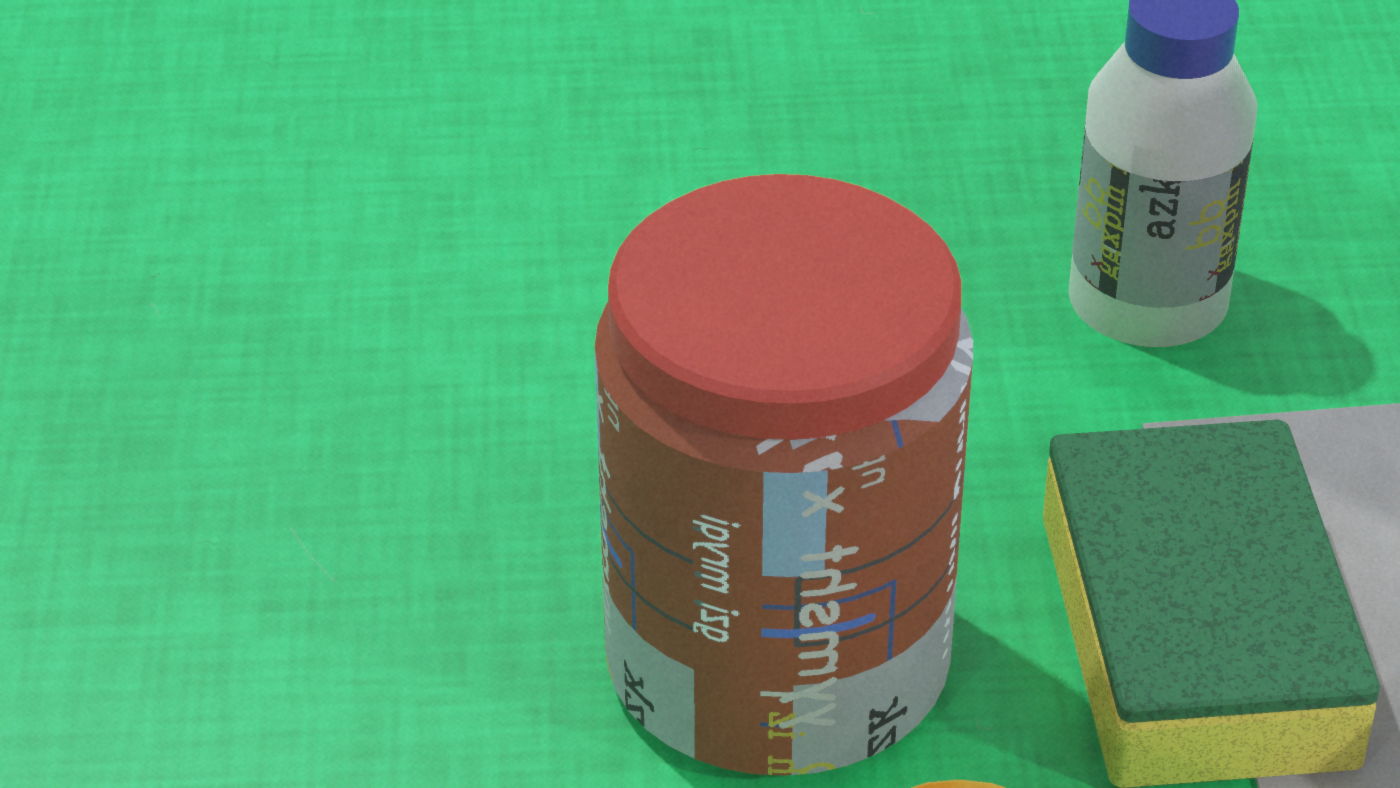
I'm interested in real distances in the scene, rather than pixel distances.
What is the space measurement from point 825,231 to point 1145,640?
132 millimetres

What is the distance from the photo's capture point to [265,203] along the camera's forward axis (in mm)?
942

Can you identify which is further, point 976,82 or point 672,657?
point 976,82

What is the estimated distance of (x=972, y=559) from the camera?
2.711 ft

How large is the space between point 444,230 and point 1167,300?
219 mm

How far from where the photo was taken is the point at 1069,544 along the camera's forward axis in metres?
0.796

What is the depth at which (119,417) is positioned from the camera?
2.853ft

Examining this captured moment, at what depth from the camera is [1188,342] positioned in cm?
89.2

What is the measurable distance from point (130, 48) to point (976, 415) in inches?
12.53

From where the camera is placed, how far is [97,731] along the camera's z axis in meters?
0.782

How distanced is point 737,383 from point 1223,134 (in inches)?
8.66

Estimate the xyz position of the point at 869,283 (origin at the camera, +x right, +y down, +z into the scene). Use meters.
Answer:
(0.039, -0.026, 0.711)

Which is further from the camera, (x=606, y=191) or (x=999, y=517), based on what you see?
(x=606, y=191)

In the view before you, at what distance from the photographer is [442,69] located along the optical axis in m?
0.993

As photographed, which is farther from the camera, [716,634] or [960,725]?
[960,725]

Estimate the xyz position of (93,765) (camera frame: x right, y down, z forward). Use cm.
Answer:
(-15.3, 9.3, 77.3)

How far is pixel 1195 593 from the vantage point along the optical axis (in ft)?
2.531
